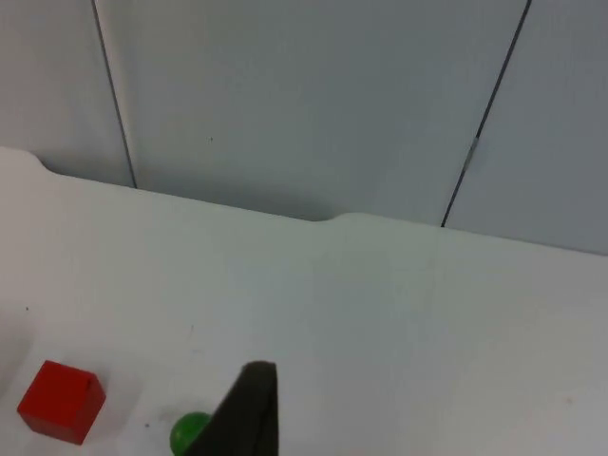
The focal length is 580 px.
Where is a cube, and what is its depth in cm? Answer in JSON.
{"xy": [60, 401], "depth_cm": 49.8}
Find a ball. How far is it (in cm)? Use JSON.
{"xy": [188, 432], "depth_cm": 50.0}
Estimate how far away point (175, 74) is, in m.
0.619
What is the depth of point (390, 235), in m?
0.721
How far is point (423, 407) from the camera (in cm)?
57.3
